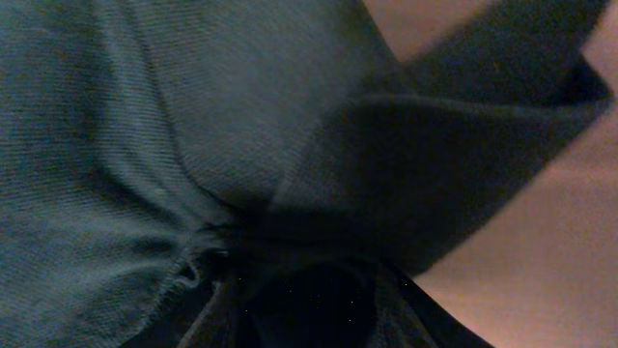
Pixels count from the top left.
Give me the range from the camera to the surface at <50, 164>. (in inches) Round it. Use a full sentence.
The surface at <50, 164> is at a depth of 5 inches.

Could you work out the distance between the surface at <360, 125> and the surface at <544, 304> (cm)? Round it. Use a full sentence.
distance from the surface at <360, 125> to the surface at <544, 304> is roughly 10 centimeters

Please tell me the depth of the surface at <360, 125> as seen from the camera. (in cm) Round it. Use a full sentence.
In camera coordinates, the surface at <360, 125> has a depth of 12 centimeters.

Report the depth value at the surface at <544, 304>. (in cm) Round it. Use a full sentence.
The distance from the camera to the surface at <544, 304> is 12 centimeters.

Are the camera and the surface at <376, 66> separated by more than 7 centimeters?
yes

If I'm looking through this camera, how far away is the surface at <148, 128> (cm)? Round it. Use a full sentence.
From where the picture was taken, the surface at <148, 128> is about 12 centimeters away.

